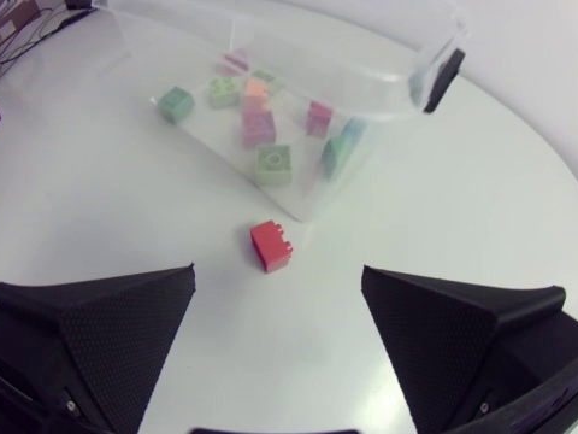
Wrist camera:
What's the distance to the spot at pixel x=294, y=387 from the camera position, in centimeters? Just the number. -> 18.7
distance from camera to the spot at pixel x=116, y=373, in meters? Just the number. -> 0.051
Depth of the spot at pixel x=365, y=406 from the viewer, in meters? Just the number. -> 0.182
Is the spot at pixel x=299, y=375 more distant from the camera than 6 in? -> Yes
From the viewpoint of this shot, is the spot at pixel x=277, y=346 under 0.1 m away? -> No
